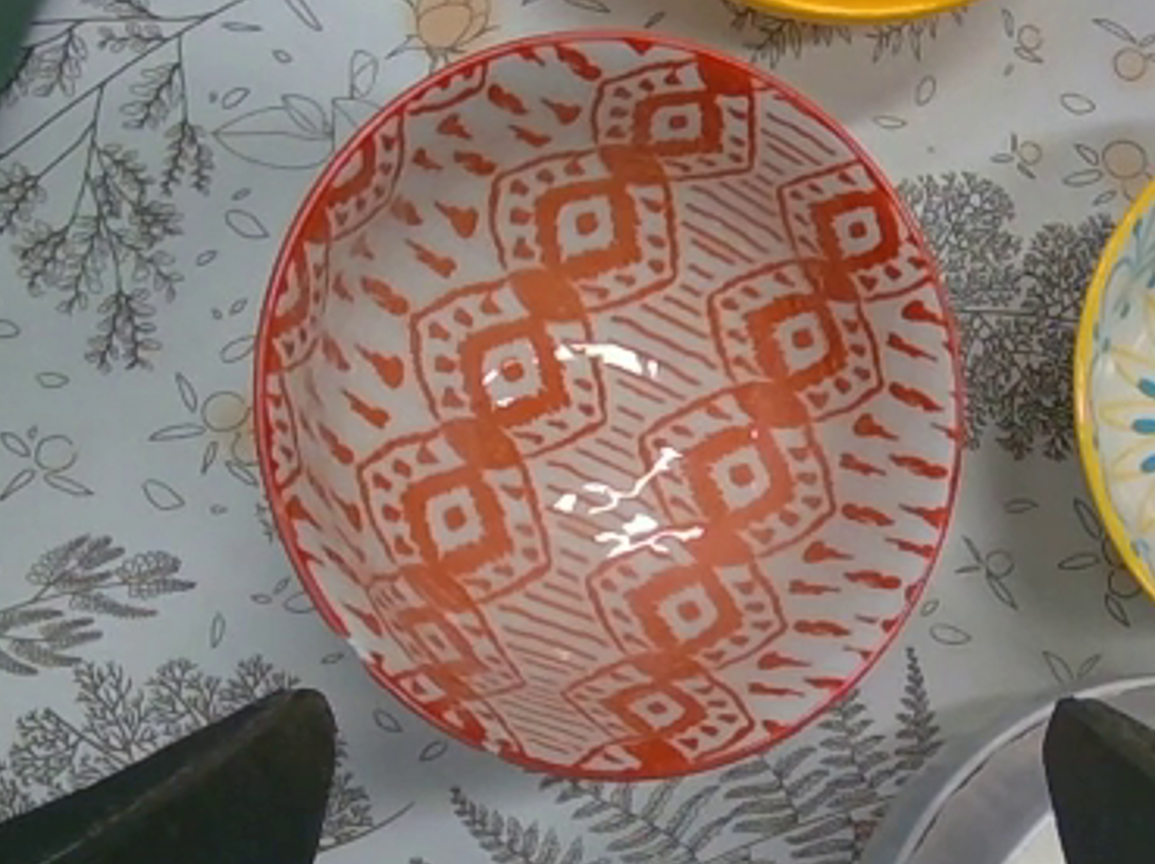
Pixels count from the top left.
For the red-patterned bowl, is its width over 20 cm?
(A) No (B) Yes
(A) No
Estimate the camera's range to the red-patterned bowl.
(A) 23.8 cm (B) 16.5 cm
(A) 23.8 cm
